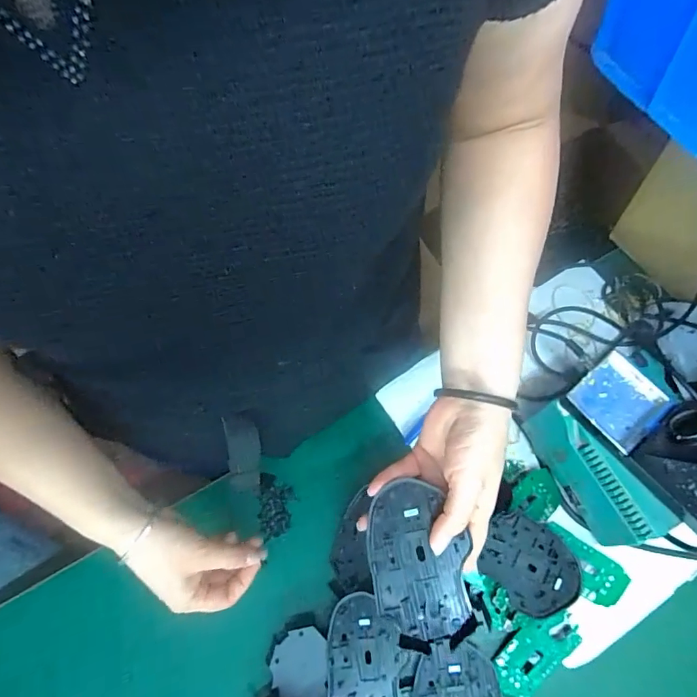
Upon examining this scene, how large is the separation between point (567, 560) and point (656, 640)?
0.16 meters

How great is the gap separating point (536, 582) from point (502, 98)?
14.98 inches

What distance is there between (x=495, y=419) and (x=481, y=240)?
0.12 m

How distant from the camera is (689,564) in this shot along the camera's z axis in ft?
1.32

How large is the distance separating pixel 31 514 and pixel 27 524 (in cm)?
1.4

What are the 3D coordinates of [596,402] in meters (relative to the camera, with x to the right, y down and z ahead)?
(0.218, 0.048, 0.386)

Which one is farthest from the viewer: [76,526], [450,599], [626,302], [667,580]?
[626,302]

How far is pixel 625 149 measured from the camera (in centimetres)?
61.0

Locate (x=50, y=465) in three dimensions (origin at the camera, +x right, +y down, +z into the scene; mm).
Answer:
(-222, 90, 358)

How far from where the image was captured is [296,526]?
47.0 centimetres

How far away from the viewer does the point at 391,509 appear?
33.1cm

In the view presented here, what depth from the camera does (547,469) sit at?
1.461 ft

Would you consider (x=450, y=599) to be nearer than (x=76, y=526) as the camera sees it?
Yes

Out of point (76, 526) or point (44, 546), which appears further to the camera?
point (44, 546)

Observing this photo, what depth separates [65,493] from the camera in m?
0.36

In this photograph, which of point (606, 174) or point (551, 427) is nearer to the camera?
point (551, 427)

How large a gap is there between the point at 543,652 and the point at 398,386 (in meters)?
0.30

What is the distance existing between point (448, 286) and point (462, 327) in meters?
0.03

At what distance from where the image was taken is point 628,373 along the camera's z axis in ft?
1.30

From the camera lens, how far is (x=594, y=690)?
40.6 centimetres

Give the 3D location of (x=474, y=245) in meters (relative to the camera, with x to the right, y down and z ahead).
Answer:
(0.090, -0.070, 0.328)

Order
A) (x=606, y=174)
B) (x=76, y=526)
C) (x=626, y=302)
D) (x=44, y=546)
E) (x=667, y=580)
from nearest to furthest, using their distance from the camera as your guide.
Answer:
(x=76, y=526) < (x=667, y=580) < (x=626, y=302) < (x=606, y=174) < (x=44, y=546)

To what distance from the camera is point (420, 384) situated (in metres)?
0.51
